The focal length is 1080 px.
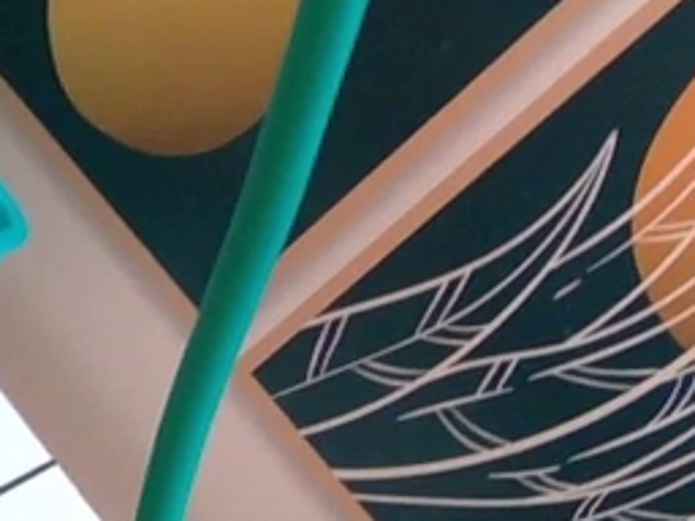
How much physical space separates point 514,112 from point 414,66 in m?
0.06

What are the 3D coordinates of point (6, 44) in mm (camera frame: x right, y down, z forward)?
(-220, -141, 675)

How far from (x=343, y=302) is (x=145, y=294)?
0.12m

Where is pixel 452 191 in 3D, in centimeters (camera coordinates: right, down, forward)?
(5.7, -3.9, 63.2)

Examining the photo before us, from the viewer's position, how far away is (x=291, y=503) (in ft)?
2.15

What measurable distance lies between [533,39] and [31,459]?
36.5 centimetres

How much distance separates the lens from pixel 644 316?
2.021 ft

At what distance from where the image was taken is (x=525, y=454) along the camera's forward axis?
63.0 cm

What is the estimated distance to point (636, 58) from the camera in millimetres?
610

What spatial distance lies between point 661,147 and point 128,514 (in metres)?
0.37

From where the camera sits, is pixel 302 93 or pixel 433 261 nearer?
pixel 302 93

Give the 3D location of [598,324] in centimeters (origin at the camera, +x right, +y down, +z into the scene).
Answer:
(13.4, 3.5, 62.1)

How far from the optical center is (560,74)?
618 mm

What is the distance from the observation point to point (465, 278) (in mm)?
633

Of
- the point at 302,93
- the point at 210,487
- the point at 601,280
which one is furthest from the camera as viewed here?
the point at 210,487

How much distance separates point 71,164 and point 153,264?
8.4cm

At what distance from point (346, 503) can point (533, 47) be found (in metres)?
0.28

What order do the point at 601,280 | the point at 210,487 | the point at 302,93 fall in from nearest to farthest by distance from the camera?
the point at 302,93 < the point at 601,280 < the point at 210,487

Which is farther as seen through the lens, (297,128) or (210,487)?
(210,487)

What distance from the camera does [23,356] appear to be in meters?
0.68

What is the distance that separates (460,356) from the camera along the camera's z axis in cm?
63.4

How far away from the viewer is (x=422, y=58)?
63.1cm
